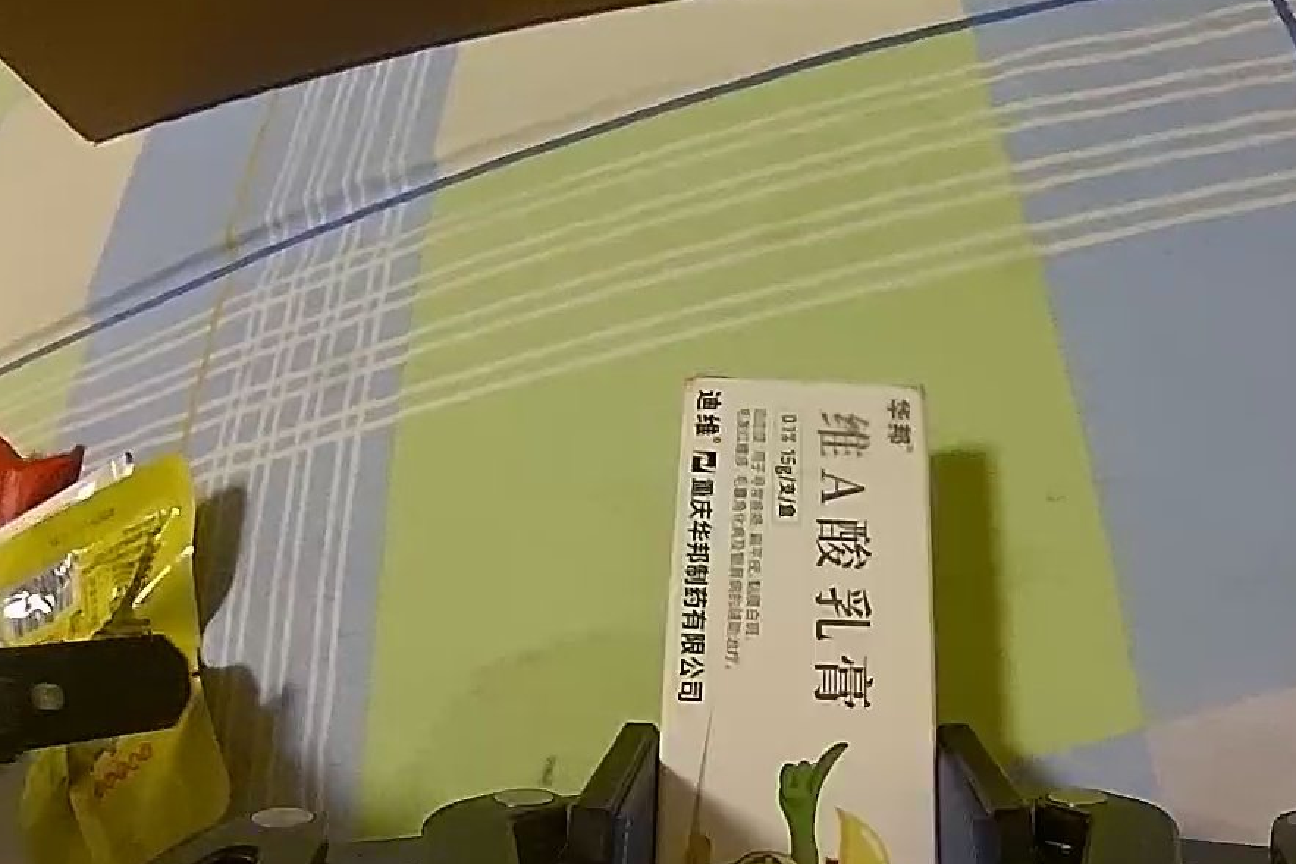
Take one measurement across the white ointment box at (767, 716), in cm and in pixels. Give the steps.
Actual size ≈ 3.4 cm
Edges: (664, 716), (937, 716)
Size in the image = 937 - 664 = 273 px
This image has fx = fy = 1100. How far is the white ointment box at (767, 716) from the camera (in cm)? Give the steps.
Depth = focal length * actual size / size in the image = 1100 * 3.4 / 273 = 13.7 cm
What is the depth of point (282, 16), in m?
0.296
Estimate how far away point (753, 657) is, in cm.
13.9
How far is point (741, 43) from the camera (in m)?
0.268
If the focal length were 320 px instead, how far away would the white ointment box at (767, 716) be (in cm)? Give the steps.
Depth = focal length * actual size / size in the image = 320 * 3.4 / 273 = 4.0 cm
